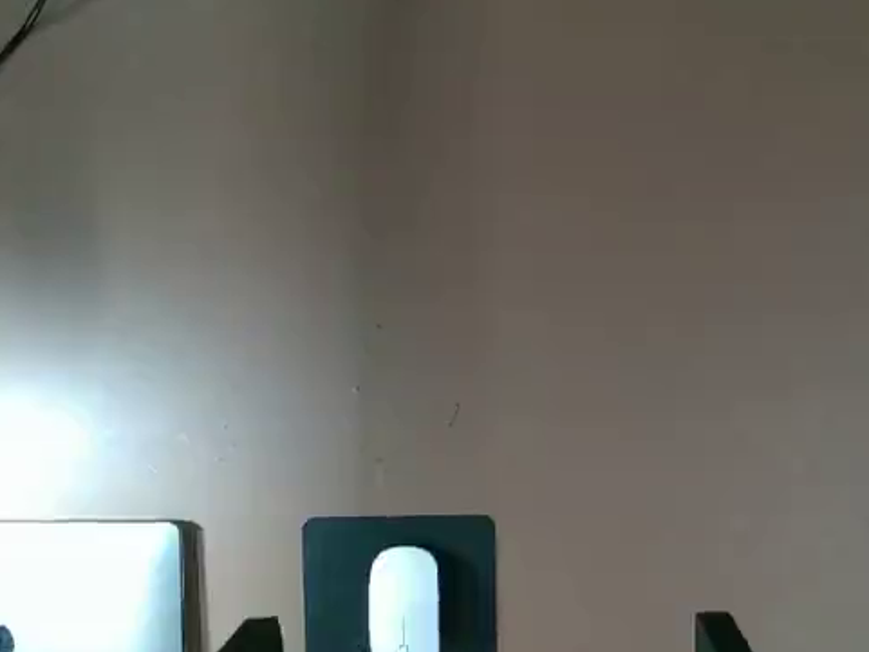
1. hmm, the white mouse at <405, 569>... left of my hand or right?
Left
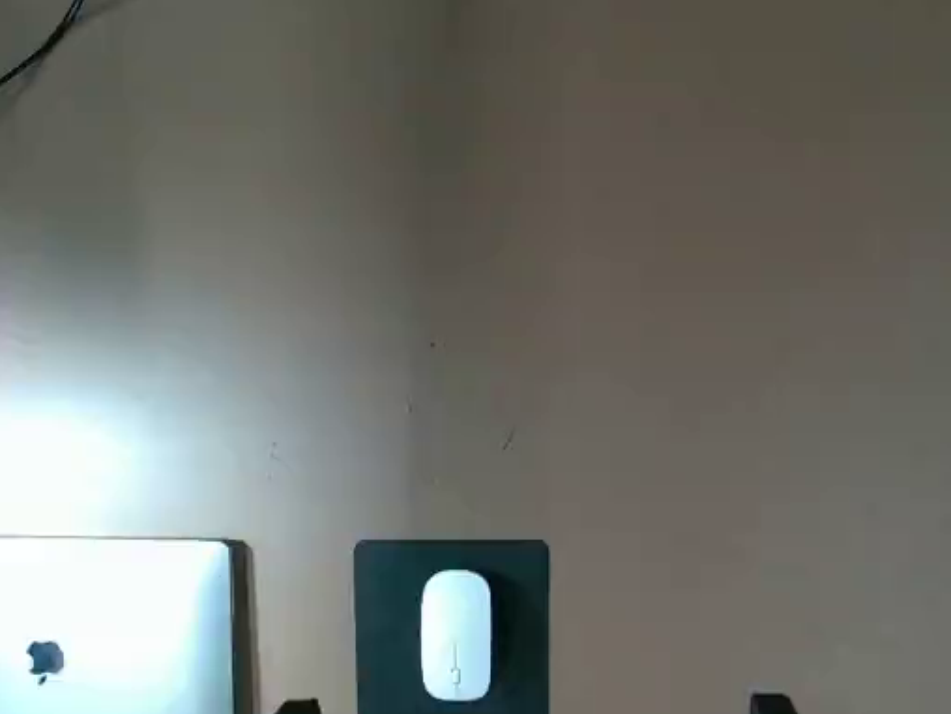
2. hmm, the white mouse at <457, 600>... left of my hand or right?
Left
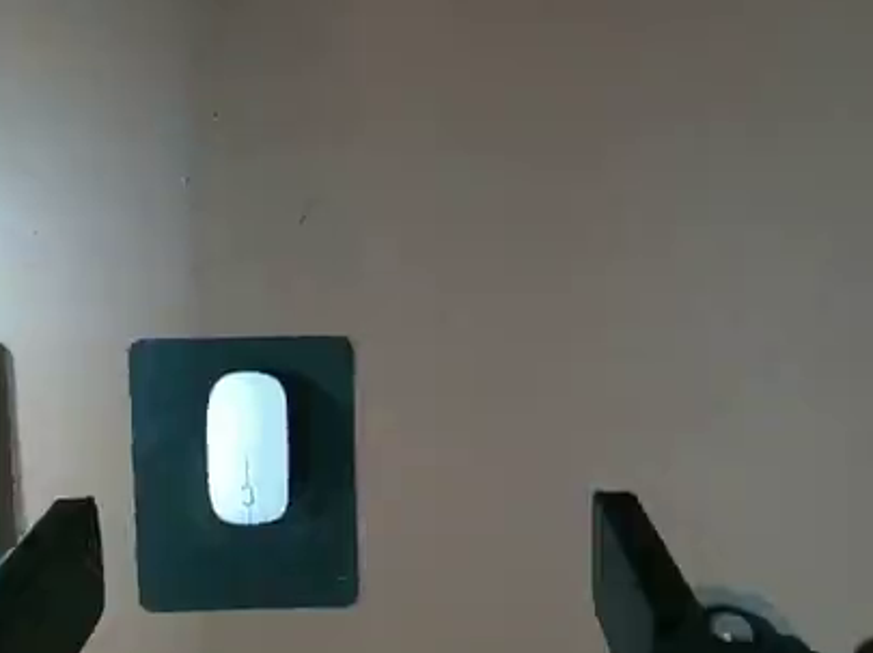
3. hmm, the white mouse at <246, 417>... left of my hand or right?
Left
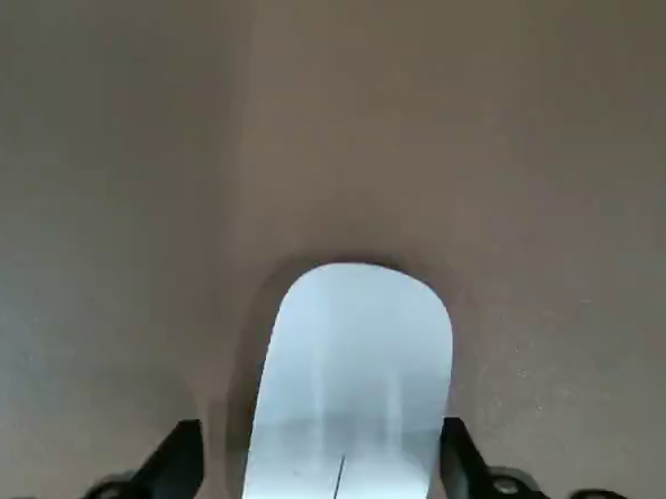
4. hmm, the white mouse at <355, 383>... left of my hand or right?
Right
